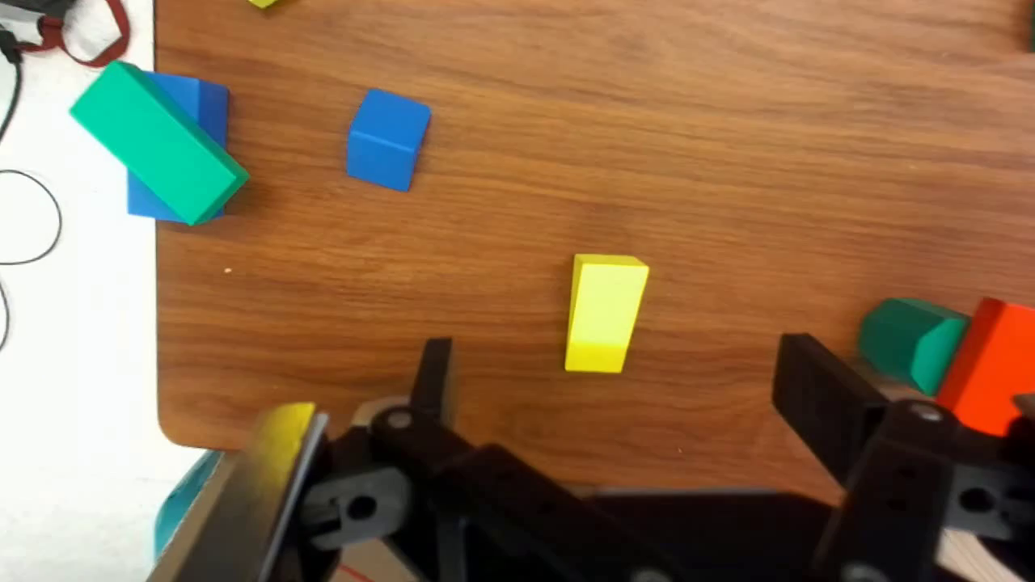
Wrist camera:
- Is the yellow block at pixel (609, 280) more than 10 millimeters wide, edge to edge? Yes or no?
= Yes.
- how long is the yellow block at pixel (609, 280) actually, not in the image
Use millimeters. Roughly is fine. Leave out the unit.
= 57
